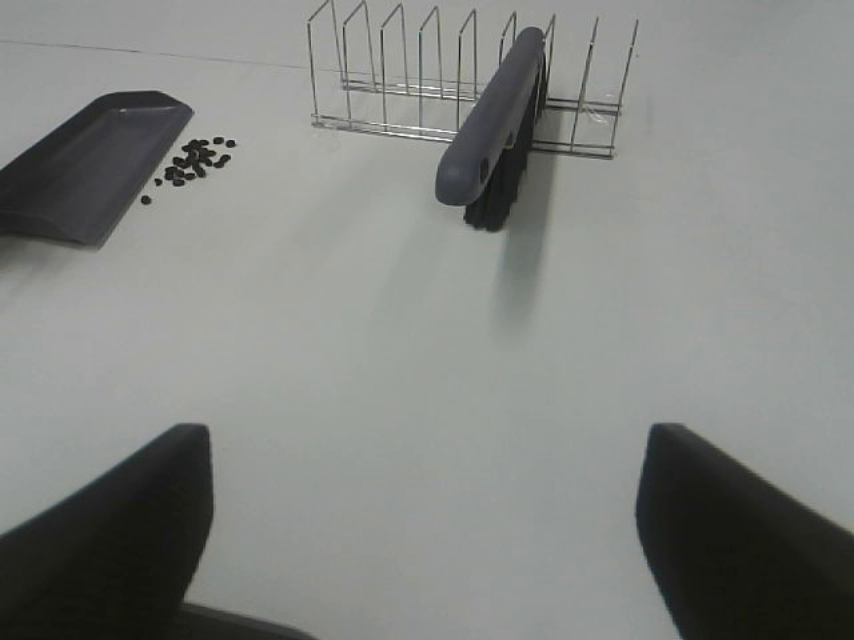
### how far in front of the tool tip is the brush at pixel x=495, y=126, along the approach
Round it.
13 inches

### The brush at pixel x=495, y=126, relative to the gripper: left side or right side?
right

